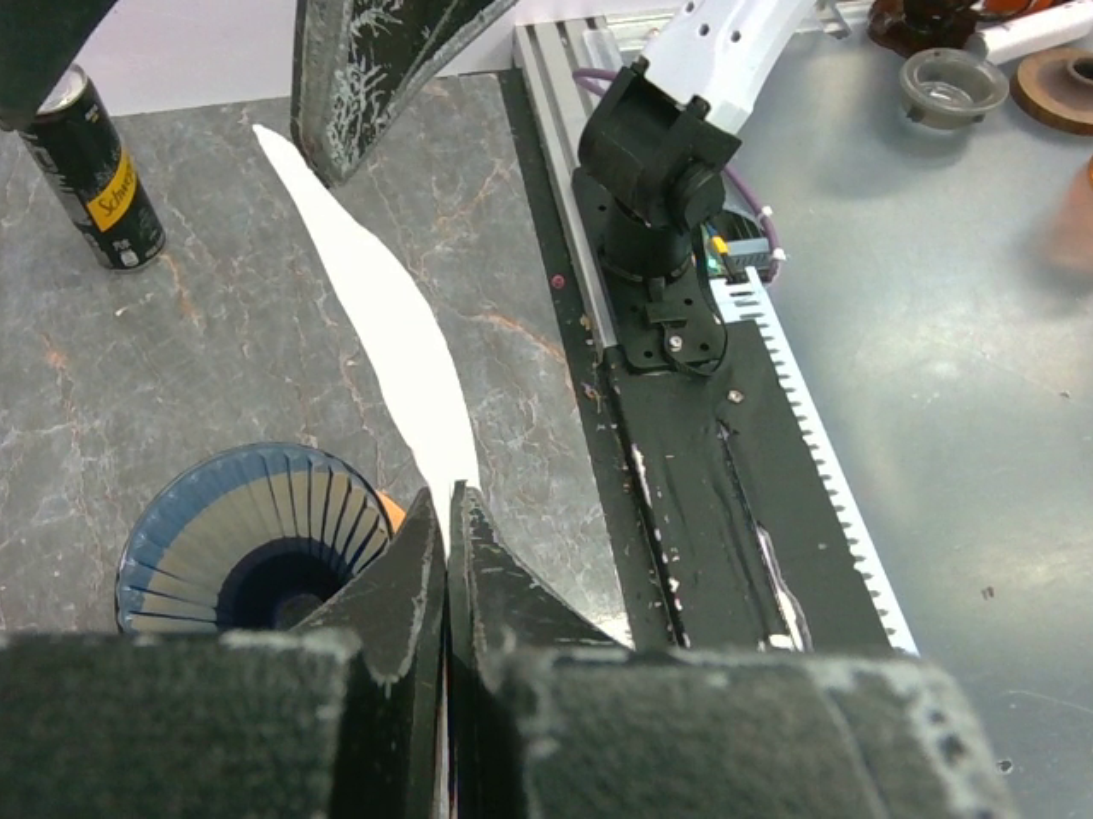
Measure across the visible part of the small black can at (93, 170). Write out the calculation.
Real size ≈ 5.5 cm
Edge pixels: (56, 190), (129, 153)
Size in pixels = sqrt((129 - 56)^2 + (190 - 153)^2) = 82 px
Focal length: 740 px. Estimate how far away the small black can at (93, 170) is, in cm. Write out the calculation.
Depth = focal length * real size / size in pixels = 740 * 5.5 / 82 = 49.6 cm
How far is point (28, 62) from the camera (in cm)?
16.4
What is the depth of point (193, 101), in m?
0.71
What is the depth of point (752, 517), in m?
0.46
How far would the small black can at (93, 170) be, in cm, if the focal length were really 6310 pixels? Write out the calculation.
Depth = focal length * real size / size in pixels = 6310 * 5.5 / 82 = 423.2 cm
